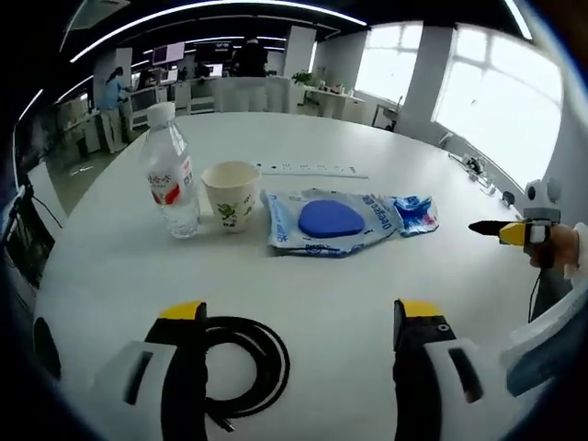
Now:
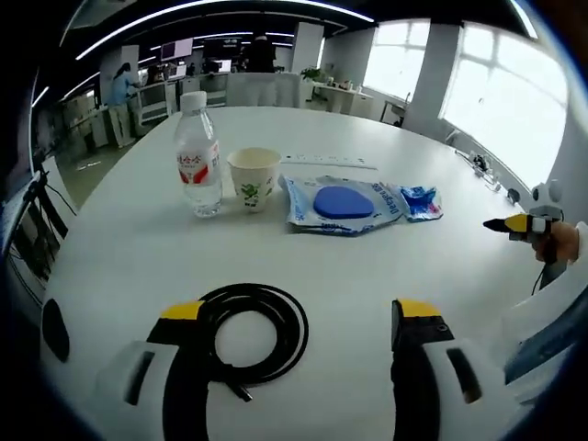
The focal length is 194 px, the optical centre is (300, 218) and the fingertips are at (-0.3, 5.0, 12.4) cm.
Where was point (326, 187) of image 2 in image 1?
[313, 202]
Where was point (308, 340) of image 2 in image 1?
[290, 372]
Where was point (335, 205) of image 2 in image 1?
[322, 222]
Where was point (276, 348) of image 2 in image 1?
[257, 381]
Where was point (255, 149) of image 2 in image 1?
[233, 163]
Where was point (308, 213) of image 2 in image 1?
[291, 233]
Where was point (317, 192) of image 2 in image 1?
[302, 208]
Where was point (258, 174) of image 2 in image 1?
[234, 193]
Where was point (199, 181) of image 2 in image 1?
[171, 202]
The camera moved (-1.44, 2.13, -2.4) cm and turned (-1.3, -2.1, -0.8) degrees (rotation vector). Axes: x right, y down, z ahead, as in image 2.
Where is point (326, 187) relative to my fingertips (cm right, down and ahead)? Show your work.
Match in image 1: (313, 202)
Lens distortion: small
Without the rotation = (313, 202) rotated by (1.3, 2.1, 0.8) degrees = (320, 198)
Parallax in y = 198 − 187 = 11 px
Pixels from centre = 198 − 218 = -20 px
Depth = (focal length × move down − pixels from centre × move ahead) ÷ parallax = (194 × 2.13 − (-20) × (-2.4)) ÷ 11 = (413.22 − 48) ÷ 11 = 365.22 ÷ 11 = 33.2 cm
Right of the camera = (x − centre x) × depth ÷ focal length = (326 − 300) × 33.2 ÷ 194 = 4.4 cm
Down from the camera = (y − centre y) × depth ÷ focal length = (187 − 218) × 33.2 ÷ 194 = -5.3 cm
Offset = (right, down, depth) − fingertips = (4.4, -5.3, 33.2) − (-0.3, 5.0, 12.4) = (4.7, -10.3, 20.8) cm
Would the fingertips close on that exact spot? no
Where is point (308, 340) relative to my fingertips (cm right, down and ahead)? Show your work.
Match in image 1: (290, 372)
Lens distortion: too large to triangulate
Depth by eye ≈ 16.9 cm
Right of the camera ≈ 0.8 cm
Down from the camera ≈ 12.3 cm
Offset = (right, down, depth) − fingertips = (0.8, 12.3, 16.9) − (-0.3, 5.0, 12.4) = (1.1, 7.3, 4.5) cm
Would the fingertips close on that exact spot? no
